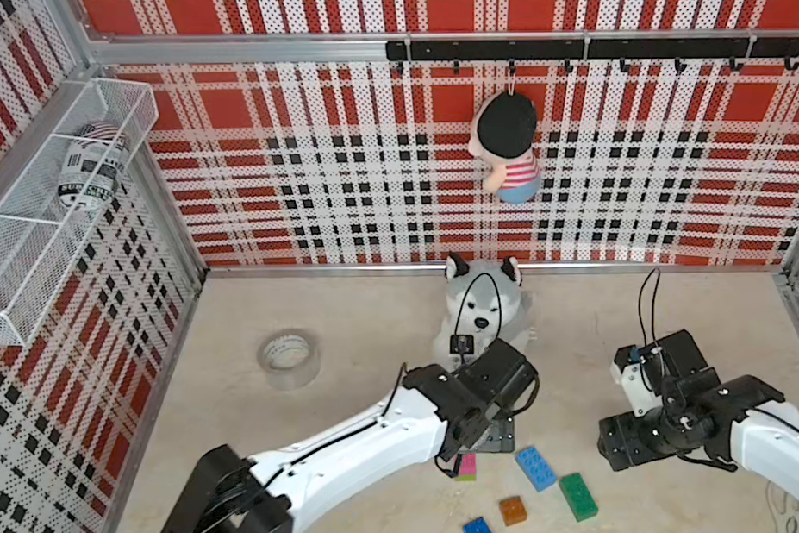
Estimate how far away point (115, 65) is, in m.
0.929
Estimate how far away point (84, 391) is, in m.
0.931
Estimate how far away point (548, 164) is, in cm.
112.0
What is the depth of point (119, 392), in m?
1.024
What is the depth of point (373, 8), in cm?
88.8
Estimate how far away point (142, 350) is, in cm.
109.6
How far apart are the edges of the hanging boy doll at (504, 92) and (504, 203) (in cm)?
16.9
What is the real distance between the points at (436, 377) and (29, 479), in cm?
58.2
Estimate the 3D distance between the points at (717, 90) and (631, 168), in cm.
18.7
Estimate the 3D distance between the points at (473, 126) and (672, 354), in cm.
47.0
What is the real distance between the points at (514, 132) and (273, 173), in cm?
44.9
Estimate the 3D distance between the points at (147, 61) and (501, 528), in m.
0.867
